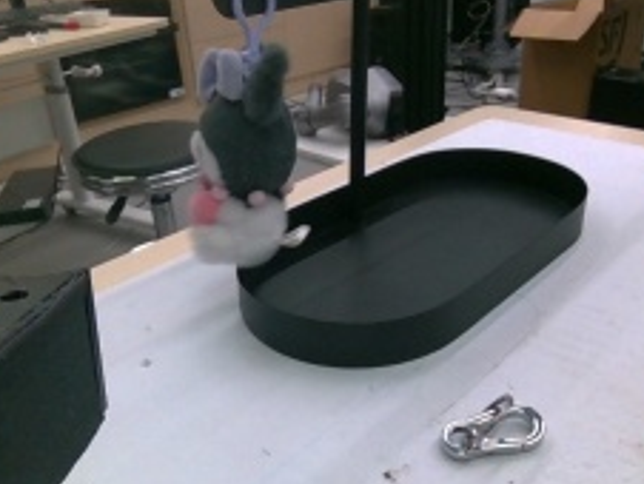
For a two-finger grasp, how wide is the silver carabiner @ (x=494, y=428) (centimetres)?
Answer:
2.3 centimetres
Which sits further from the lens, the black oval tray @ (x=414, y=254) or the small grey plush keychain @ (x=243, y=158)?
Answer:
the black oval tray
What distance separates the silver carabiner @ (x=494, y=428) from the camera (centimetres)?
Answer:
28.9 centimetres
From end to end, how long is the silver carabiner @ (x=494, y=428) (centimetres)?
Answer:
4.6 centimetres
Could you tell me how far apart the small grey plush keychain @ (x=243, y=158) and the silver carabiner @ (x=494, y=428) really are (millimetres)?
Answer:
192 millimetres
